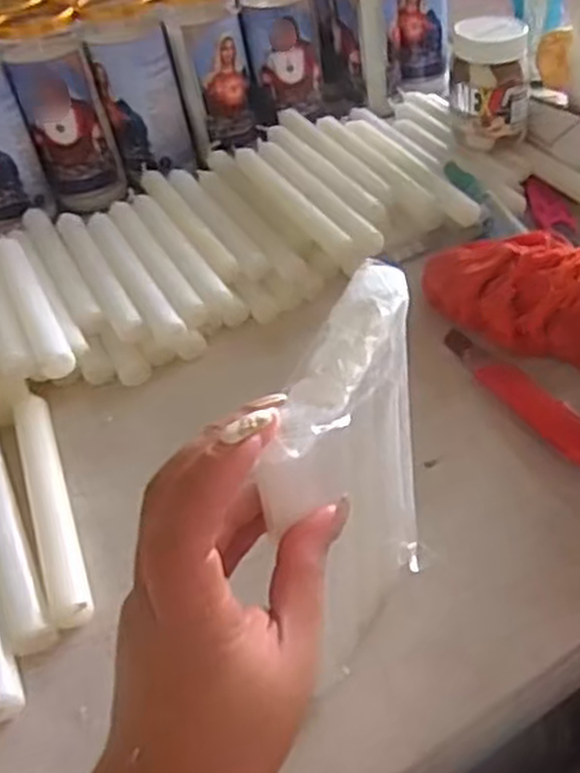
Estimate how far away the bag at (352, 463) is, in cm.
37.4
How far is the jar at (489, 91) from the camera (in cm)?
72.5
